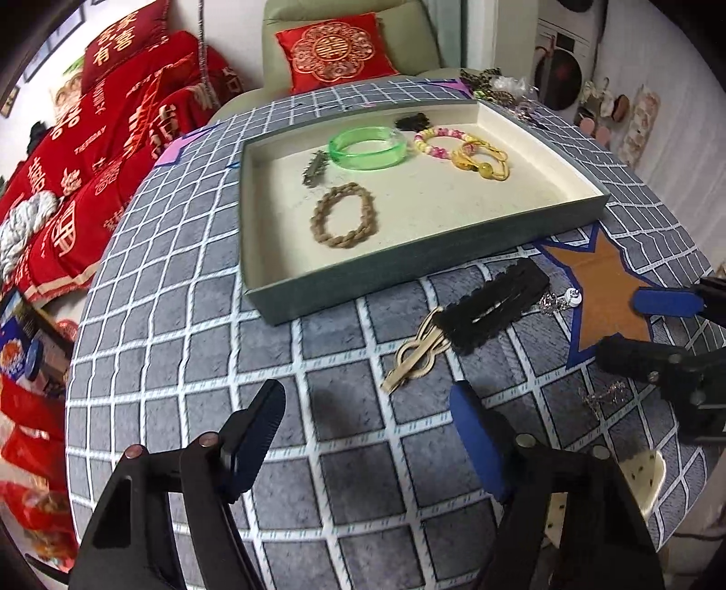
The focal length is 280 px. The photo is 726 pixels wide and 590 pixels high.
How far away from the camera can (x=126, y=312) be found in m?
0.17

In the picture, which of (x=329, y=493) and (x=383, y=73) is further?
(x=383, y=73)

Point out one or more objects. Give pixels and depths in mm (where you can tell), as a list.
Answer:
- beaded bracelet (438,138)
- gold bracelet (483,159)
- grey tray (408,268): 153 mm
- green bangle (366,148)
- brown chain bracelet (344,223)
- gold clip (415,359): 137 mm

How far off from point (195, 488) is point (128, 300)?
21.9 centimetres

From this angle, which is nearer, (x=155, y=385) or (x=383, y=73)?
(x=155, y=385)

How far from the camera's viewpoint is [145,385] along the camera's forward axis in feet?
0.46

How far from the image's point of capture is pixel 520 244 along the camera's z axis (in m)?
0.17

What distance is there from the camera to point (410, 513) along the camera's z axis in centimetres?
10.2

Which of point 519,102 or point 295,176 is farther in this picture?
point 519,102

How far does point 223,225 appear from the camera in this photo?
0.698ft

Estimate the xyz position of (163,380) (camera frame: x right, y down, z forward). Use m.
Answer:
(-0.132, 0.045, 0.143)

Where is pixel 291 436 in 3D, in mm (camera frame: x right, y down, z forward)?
(-37, 62, 125)

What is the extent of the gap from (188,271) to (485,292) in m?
0.21

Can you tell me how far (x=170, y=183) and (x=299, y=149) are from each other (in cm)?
19.8

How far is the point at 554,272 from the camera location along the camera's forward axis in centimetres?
16.0

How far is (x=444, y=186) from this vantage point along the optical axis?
8.14 inches

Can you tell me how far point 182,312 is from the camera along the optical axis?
16.8cm

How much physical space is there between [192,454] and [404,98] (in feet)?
1.61
